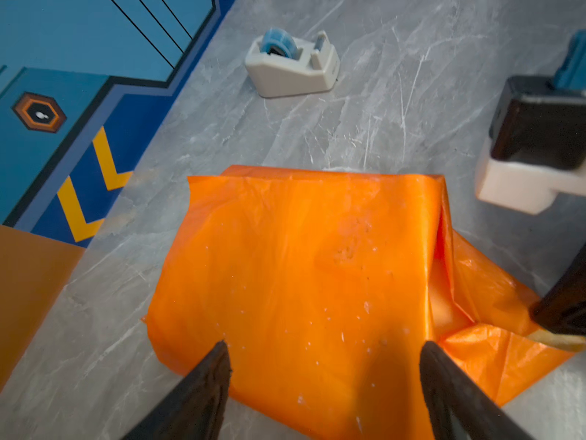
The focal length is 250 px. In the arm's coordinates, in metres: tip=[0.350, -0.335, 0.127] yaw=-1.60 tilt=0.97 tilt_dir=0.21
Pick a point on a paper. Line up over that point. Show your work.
Paper: at (306, 266)
Where the gripper would land: (346, 353)
Gap right in the picture ≈ -0.023 m
Gap up in the picture ≈ 0.042 m
Picture right, in the arm's axes = (cos(yaw), sin(yaw)) = (cos(-1.60), sin(-1.60)) = (-0.029, -1.000)
Picture up, in the arm's axes = (-sin(yaw), cos(yaw)) = (1.000, -0.029)
Move = gap right × picture right + gap up × picture up = -0.023 × (-0.029, -1.000) + 0.042 × (1.000, -0.029) = (0.043, 0.022) m
Goal = tip + move = (0.350, -0.335) + (0.043, 0.022) = (0.393, -0.313) m
Length of the move = √(0.043² + 0.022²) = 0.048 m
Lined up to begin with (within 0.02 m)? 0.048 ≥ 0.02, so no
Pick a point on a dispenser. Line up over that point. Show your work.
Dispenser: at (293, 68)
Where the gripper would land: (346, 353)
Gap right in the picture ≈ -0.070 m
Gap up in the picture ≈ 0.293 m
Picture right, in the arm's axes = (cos(yaw), sin(yaw)) = (cos(-1.60), sin(-1.60)) = (-0.029, -1.000)
Picture up, in the arm's axes = (-sin(yaw), cos(yaw)) = (1.000, -0.029)
Move = gap right × picture right + gap up × picture up = -0.070 × (-0.029, -1.000) + 0.293 × (1.000, -0.029) = (0.295, 0.062) m
Goal = tip + move = (0.350, -0.335) + (0.295, 0.062) = (0.645, -0.273) m
Length of the move = √(0.295² + 0.062²) = 0.301 m
Lined up to begin with (within 0.02 m)? 0.301 ≥ 0.02, so no
